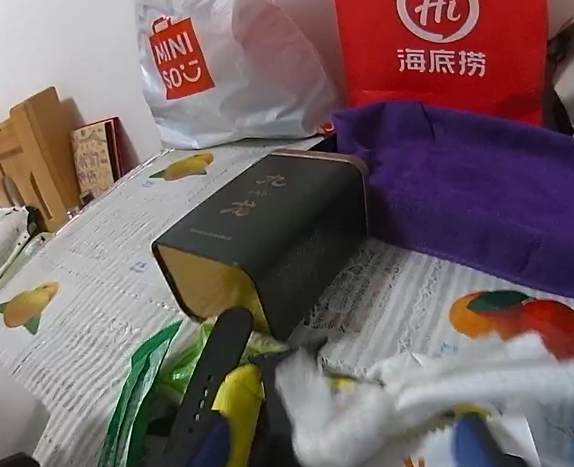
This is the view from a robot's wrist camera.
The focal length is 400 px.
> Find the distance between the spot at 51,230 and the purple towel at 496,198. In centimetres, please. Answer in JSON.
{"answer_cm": 107.8}
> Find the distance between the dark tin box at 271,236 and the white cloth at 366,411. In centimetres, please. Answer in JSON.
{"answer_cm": 10.8}
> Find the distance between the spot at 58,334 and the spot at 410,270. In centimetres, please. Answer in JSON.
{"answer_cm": 26.3}
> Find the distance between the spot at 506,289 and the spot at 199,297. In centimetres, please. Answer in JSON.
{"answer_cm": 18.4}
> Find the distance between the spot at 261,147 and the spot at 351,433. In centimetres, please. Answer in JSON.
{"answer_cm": 41.1}
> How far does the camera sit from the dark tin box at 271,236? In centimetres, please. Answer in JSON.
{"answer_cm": 19.4}
